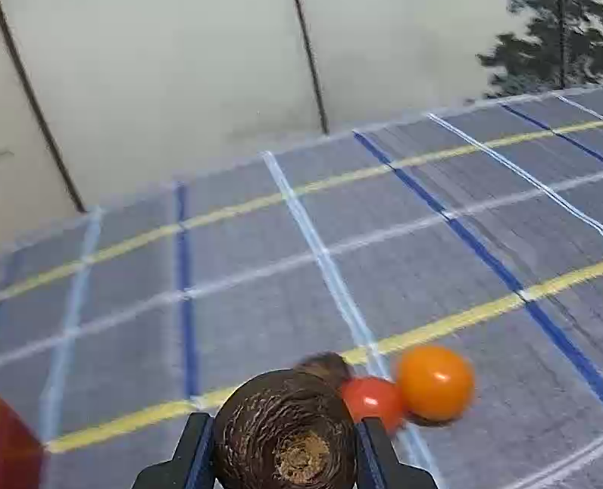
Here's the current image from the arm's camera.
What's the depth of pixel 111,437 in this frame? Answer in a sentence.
Pixel 111,437 lies at roughly 9.2 inches from the camera.
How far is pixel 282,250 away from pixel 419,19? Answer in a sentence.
Pixel 282,250 and pixel 419,19 sit about 24.3 inches from each other.
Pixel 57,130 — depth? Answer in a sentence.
In this image, the depth of pixel 57,130 is roughly 29.7 inches.
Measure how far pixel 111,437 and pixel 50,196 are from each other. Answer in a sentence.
The real-world distance between pixel 111,437 and pixel 50,196 is approximately 29.4 inches.
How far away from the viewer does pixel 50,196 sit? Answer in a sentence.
The scene depth at pixel 50,196 is 32.9 inches.
